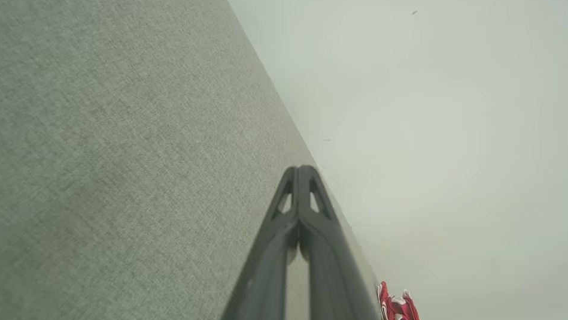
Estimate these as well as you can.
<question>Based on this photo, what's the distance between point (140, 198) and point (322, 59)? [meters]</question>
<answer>My estimate is 0.477 m.</answer>
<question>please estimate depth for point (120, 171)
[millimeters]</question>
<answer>Its depth is about 181 mm.</answer>
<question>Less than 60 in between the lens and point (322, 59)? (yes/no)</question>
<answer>Yes.</answer>
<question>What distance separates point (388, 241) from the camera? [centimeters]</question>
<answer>The camera is 79.9 cm from point (388, 241).</answer>
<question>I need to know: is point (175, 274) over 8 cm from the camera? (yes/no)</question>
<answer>Yes.</answer>
